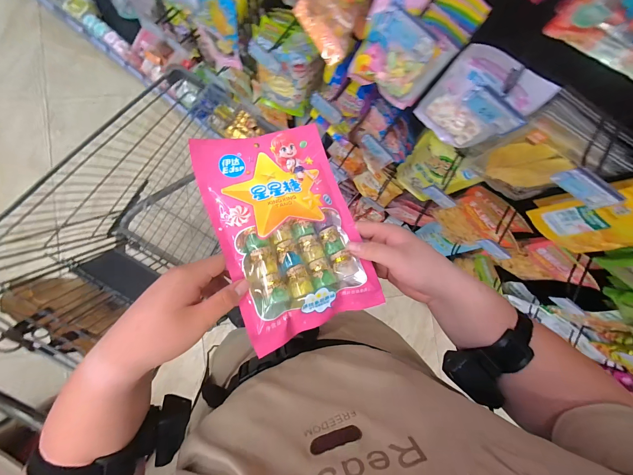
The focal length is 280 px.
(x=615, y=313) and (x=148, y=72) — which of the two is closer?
(x=615, y=313)

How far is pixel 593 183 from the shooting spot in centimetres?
39.6

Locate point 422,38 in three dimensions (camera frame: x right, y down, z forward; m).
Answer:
(0.142, -0.267, 0.383)

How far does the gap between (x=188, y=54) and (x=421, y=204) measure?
1.10 metres

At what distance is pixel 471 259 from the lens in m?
1.17

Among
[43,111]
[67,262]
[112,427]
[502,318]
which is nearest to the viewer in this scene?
[112,427]

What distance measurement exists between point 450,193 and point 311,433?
2.553 feet

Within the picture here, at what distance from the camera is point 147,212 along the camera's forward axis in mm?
1002

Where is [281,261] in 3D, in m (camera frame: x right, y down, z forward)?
(-0.040, 0.028, 0.323)

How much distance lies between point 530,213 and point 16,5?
220.7 centimetres

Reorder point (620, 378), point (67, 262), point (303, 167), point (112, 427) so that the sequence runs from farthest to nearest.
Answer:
1. point (620, 378)
2. point (67, 262)
3. point (303, 167)
4. point (112, 427)

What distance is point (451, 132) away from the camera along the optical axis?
61.1 cm

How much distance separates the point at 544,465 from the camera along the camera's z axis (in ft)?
0.62

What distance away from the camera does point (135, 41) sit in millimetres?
1226

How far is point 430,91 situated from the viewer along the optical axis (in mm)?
583

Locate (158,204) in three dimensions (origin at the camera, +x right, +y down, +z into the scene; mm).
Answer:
(-563, -119, 1014)

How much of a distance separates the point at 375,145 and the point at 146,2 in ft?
3.19

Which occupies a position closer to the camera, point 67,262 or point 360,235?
point 360,235

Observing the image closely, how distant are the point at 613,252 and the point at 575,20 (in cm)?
56.4

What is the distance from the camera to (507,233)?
2.501 feet

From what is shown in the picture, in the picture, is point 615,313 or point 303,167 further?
point 615,313

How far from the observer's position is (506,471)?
18.3 centimetres

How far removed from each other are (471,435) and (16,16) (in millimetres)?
2170
